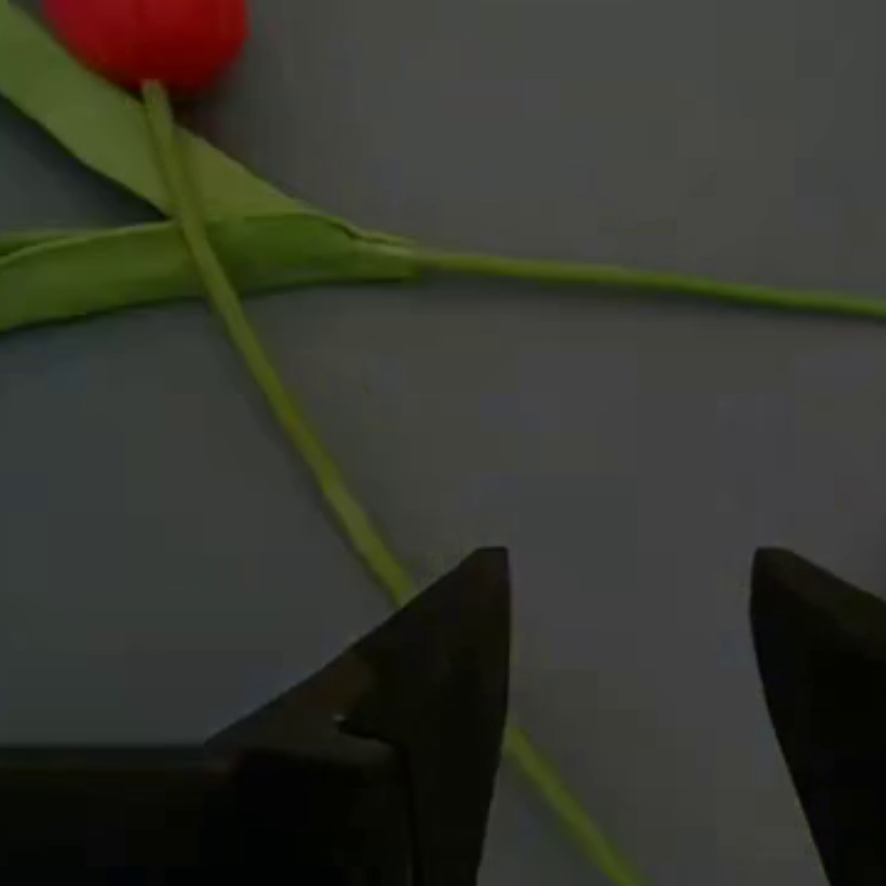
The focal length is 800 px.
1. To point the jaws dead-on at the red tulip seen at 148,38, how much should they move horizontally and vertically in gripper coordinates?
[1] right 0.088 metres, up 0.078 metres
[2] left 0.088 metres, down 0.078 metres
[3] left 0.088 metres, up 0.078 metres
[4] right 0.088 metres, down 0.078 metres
3
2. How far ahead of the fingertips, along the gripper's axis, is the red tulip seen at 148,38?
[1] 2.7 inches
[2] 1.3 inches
1
